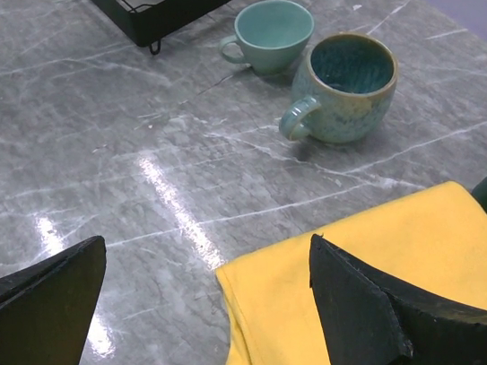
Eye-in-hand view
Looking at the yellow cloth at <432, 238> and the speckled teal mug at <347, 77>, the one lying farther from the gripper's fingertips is the speckled teal mug.
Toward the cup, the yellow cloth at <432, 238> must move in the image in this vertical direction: up.
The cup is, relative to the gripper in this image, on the right.
